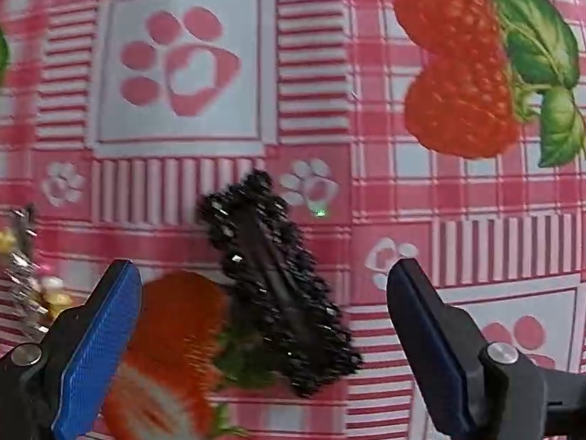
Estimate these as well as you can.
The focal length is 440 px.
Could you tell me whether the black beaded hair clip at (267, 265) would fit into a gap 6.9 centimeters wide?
Yes.
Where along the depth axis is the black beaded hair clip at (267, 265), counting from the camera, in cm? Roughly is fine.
About 14 centimeters from the camera.
